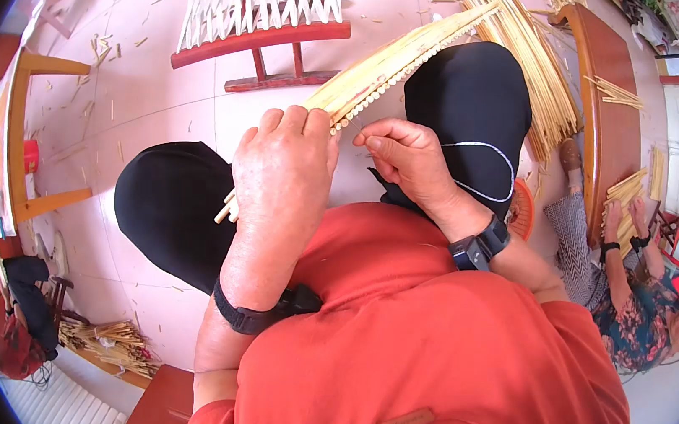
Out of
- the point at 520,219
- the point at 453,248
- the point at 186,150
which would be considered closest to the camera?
the point at 453,248

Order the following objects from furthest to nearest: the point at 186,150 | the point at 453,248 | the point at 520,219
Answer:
the point at 520,219, the point at 186,150, the point at 453,248

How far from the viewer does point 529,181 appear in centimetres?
68.7

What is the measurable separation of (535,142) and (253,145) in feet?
2.75

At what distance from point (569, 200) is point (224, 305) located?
3.281ft

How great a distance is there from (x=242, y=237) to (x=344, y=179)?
0.51 m

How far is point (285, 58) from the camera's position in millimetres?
595

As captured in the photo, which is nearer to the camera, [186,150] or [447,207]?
[447,207]

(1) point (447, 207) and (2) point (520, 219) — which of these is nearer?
(1) point (447, 207)

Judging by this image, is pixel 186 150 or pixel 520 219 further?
pixel 520 219

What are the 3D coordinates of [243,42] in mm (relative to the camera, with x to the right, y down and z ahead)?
(-156, -267, 324)

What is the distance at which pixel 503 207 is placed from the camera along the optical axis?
315 millimetres

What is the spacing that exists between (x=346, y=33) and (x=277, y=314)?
39.6 cm

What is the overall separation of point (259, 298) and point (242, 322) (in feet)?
0.12

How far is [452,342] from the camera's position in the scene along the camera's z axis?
0.16 m

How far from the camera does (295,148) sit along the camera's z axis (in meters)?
0.18

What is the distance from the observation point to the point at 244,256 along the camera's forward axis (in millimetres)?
195

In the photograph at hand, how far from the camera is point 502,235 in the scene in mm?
256

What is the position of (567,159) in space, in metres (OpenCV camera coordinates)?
(0.790, -0.180, 0.621)

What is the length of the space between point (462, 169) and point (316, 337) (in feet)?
0.79

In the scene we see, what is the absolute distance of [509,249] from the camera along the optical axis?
0.26m

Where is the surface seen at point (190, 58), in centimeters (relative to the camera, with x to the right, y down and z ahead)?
(-25.6, -25.5, 32.4)

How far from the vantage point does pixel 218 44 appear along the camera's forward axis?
0.32 meters
